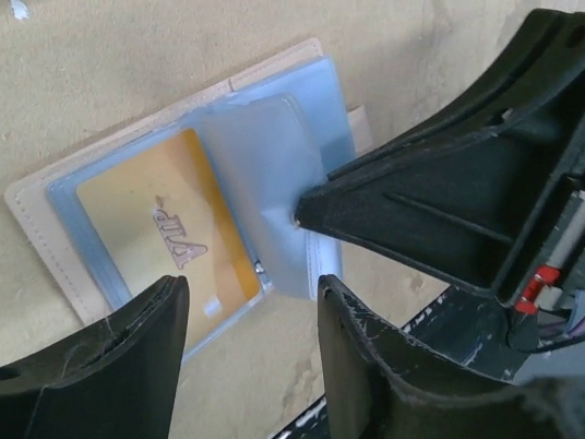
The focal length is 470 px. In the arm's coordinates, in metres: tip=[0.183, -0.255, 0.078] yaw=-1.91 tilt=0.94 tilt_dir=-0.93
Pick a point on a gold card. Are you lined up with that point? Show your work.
Gold card: pixel (154, 204)
Spot straight below the gripper: (161, 253)
Error right in the picture: about -0.003 m
Error up in the picture: about 0.021 m
Picture right, in the arm's axes = (cos(yaw), sin(yaw)) = (cos(-1.91), sin(-1.91)) = (-0.333, -0.943)
Picture up, in the arm's axes = (-sin(yaw), cos(yaw)) = (0.943, -0.333)
Move = error right * picture right + error up * picture up = -0.003 * (-0.333, -0.943) + 0.021 * (0.943, -0.333) = (0.021, -0.004) m
Goal = tip + move = (0.183, -0.255) + (0.021, -0.004) = (0.204, -0.259) m
Distance to move = sqrt(0.021^2 + (-0.004)^2) = 0.021 m
Lined up (within 0.02 m)? 0.021 >= 0.02, so no
